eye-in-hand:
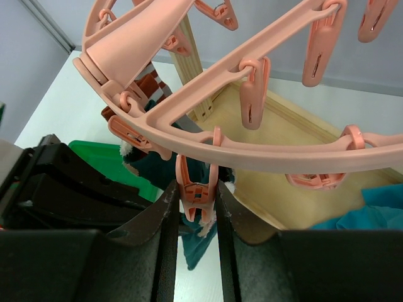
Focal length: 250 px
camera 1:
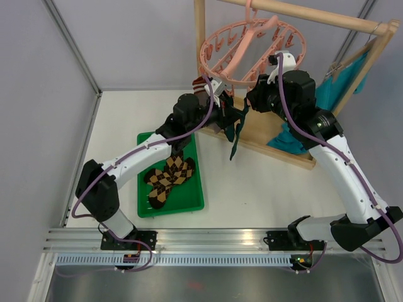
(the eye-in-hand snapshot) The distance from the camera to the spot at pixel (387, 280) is 3.0 centimeters.
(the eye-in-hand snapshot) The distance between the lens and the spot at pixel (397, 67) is 51.5 centimeters.
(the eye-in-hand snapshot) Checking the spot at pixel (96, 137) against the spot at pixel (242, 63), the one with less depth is the spot at pixel (242, 63).
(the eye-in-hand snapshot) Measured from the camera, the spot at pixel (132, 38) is 14.2 centimeters away.
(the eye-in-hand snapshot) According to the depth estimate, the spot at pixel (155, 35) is 14.6 centimeters from the camera.
